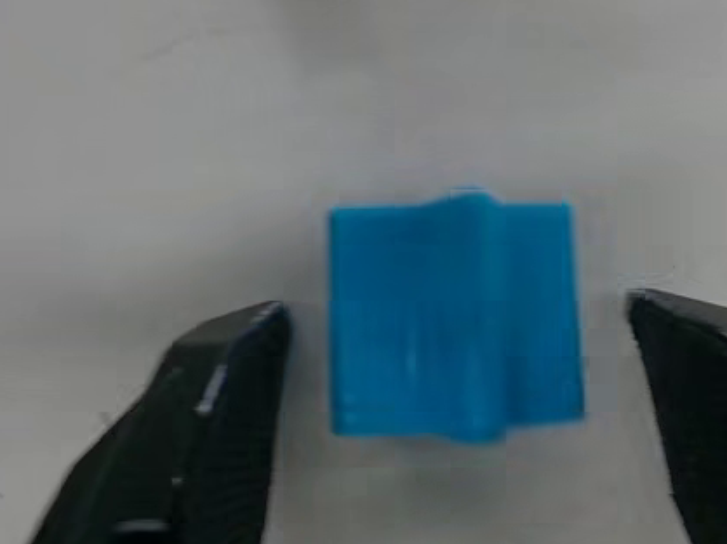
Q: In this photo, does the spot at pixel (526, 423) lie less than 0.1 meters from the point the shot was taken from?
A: Yes
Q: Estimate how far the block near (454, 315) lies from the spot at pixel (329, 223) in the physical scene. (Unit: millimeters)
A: Roughly 25 millimeters in a straight line.
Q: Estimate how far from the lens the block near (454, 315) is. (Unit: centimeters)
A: Its depth is about 8.6 centimeters.
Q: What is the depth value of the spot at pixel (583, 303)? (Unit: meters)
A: About 0.100 meters from the camera.
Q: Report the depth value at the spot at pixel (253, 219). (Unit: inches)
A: It's about 4.0 inches away.
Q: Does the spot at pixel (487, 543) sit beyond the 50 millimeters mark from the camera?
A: Yes
